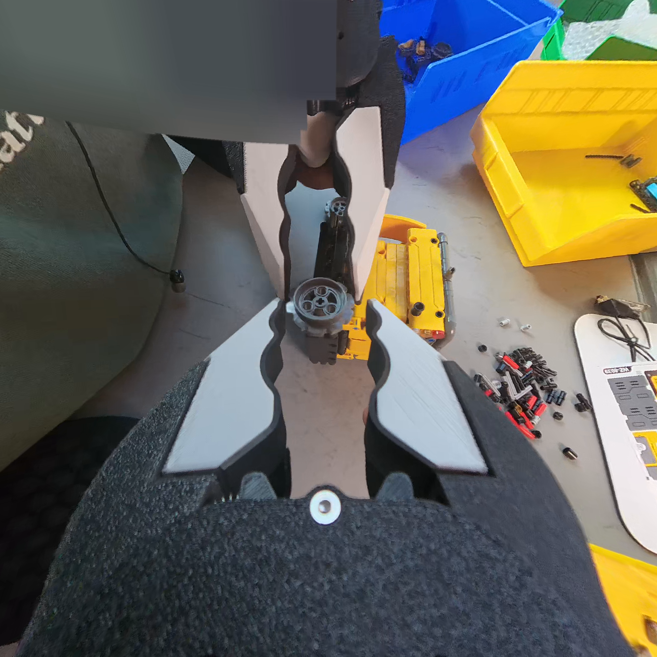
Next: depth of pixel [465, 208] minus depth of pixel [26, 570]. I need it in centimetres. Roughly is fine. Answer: Roughly 19 centimeters
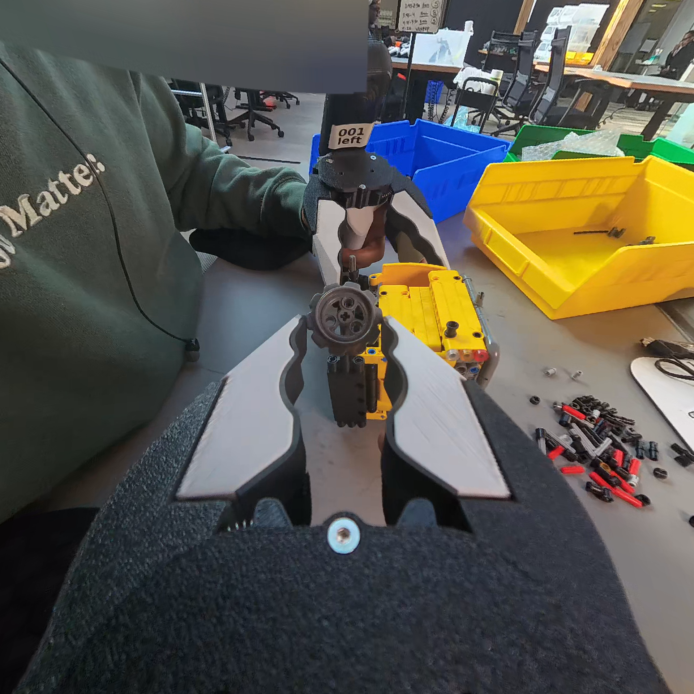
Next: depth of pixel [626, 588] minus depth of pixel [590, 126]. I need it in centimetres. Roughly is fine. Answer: Roughly -258 centimeters
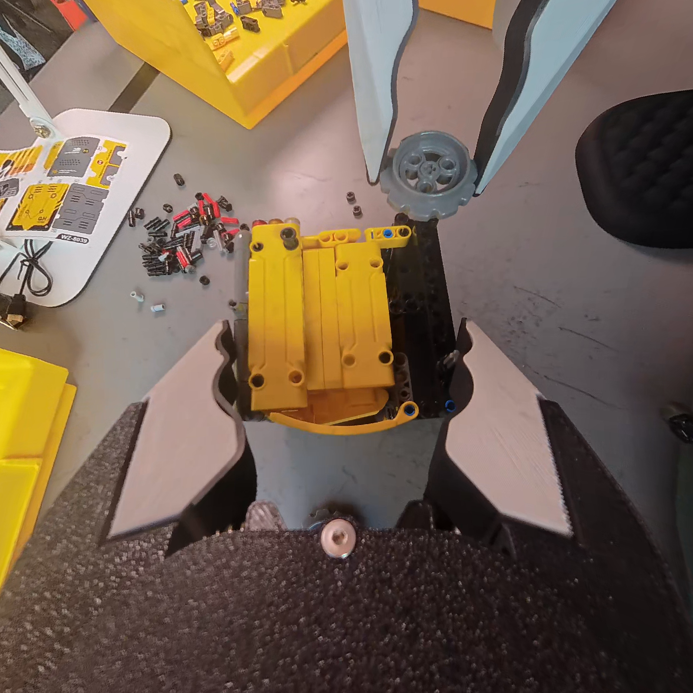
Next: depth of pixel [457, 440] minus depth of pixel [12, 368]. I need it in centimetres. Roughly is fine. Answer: Roughly -12 centimeters
